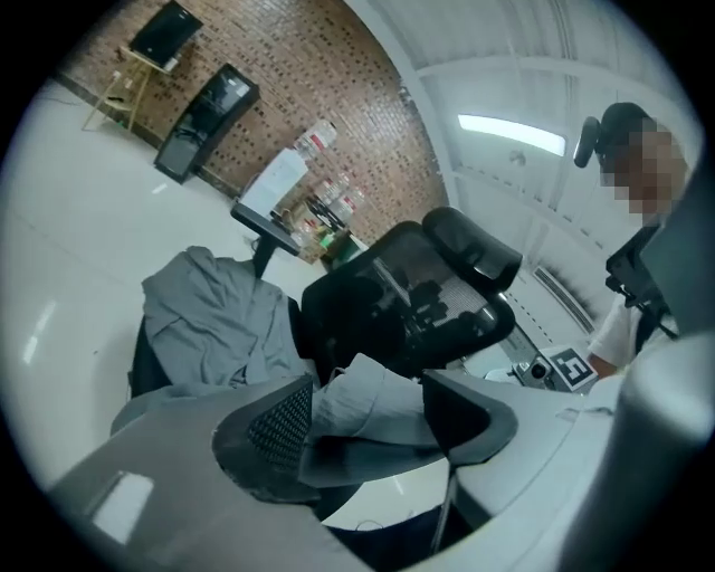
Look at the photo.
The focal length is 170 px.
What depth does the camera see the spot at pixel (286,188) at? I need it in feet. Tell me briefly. 4.8 ft or so.
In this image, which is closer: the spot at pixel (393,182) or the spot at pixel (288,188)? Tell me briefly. The spot at pixel (288,188) is in front.
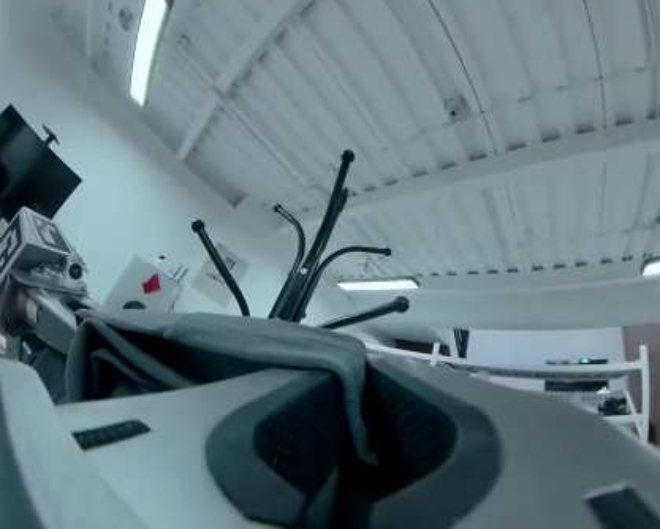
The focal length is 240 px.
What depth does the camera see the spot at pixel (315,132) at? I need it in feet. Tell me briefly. 5.7 ft or so.
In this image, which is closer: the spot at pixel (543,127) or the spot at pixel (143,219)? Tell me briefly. The spot at pixel (543,127) is in front.
